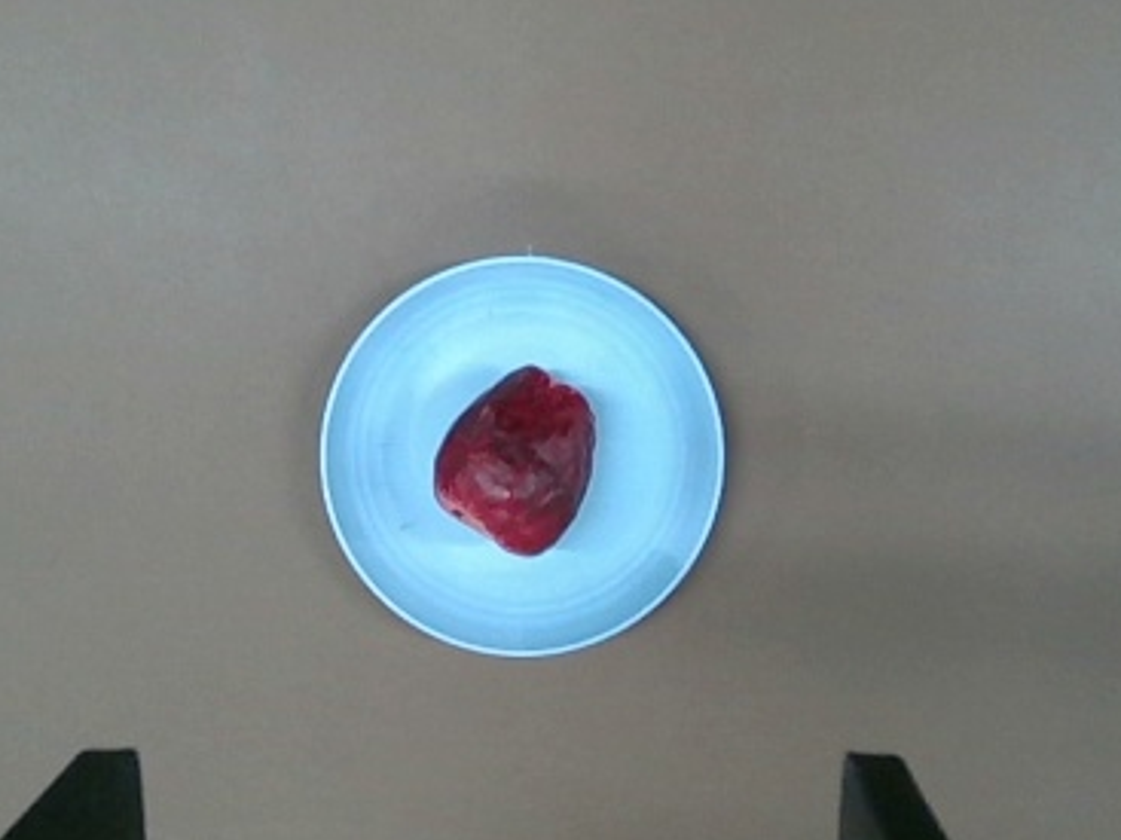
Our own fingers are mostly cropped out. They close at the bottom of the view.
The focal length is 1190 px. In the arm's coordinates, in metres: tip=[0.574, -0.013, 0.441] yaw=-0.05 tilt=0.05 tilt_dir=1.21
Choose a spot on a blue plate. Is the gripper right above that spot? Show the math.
Blue plate: at (499, 316)
Spot straight below the gripper: (529, 497)
Error right in the picture ≈ -0.016 m
Error up in the picture ≈ 0.077 m
Picture right, in the arm's axes = (cos(yaw), sin(yaw)) = (cos(-0.05), sin(-0.05)) = (0.999, -0.050)
Picture up, in the arm's axes = (-sin(yaw), cos(yaw)) = (0.050, 0.999)
Move = error right × picture right + error up × picture up = -0.016 × (0.999, -0.050) + 0.077 × (0.050, 0.999) = (-0.012, 0.078) m
New position = tip + move = (0.574, -0.013) + (-0.012, 0.078) = (0.562, 0.065) m
Distance to move = √((-0.012)² + 0.078²) = 0.079 m
Lined up (within 0.02 m)? 0.079 ≥ 0.02, so no
